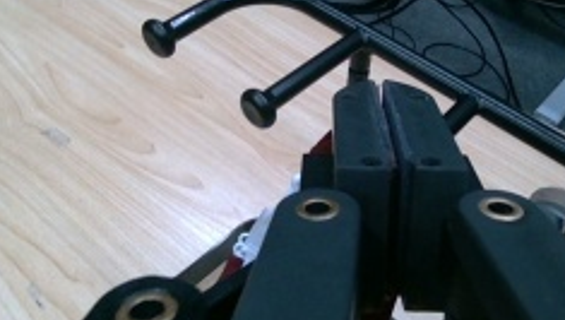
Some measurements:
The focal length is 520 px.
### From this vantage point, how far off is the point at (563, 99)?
134.9 centimetres

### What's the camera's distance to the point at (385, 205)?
8.2 centimetres

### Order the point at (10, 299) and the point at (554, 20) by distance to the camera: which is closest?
the point at (10, 299)

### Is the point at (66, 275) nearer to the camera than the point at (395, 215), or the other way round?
the point at (395, 215)

